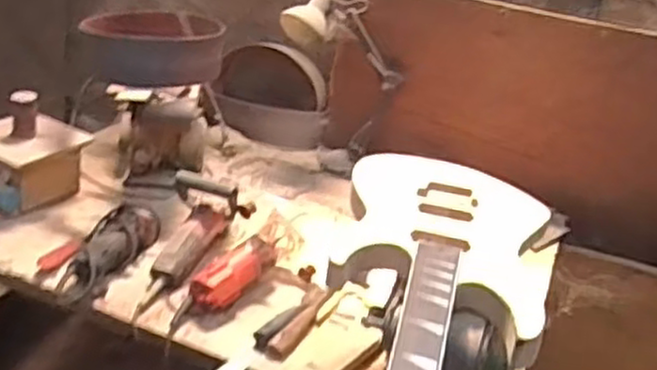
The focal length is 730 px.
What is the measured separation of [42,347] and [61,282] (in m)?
0.903

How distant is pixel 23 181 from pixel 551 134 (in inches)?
44.76

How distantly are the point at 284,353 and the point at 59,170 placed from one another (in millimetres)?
656

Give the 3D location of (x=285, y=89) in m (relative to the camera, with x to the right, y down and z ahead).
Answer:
(-0.114, -0.252, 1.927)

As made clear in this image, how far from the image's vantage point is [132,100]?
1409mm

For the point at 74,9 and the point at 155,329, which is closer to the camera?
the point at 155,329

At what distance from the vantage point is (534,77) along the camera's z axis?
5.357 ft

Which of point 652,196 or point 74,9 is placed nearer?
point 652,196

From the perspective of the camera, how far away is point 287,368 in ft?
3.834

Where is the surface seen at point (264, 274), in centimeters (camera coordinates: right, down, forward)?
(-11.9, 16.5, 137.6)

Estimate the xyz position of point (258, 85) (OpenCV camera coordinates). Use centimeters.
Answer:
(-18.8, -26.7, 194.1)

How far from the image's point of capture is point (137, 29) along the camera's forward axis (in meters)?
1.570

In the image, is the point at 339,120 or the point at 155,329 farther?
the point at 339,120

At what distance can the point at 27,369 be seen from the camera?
202.9cm

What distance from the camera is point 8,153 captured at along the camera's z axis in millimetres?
1439

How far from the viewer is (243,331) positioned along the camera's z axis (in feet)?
4.086

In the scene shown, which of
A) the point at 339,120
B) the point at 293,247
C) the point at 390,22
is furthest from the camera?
the point at 339,120

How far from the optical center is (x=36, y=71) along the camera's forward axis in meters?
2.107

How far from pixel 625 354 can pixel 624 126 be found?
538 millimetres

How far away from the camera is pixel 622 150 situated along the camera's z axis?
166.3 cm

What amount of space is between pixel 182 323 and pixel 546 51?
0.964 metres

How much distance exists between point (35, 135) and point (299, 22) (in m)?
0.616

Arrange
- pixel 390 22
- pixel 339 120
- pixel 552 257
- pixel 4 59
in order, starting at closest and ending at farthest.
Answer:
1. pixel 552 257
2. pixel 390 22
3. pixel 339 120
4. pixel 4 59
